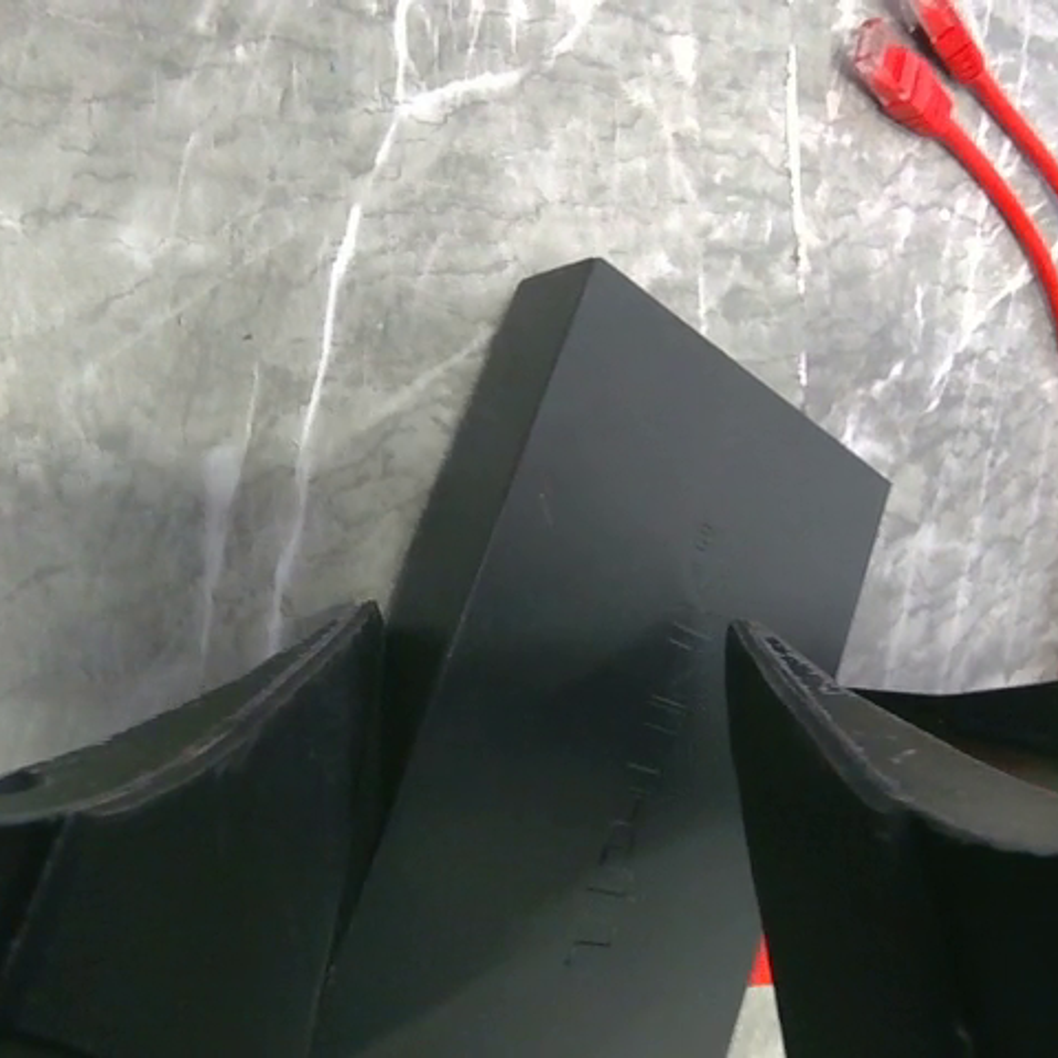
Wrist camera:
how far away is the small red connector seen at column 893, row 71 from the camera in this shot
Around 23.1 cm.
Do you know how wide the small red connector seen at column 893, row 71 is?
Looks like 1.7 cm.
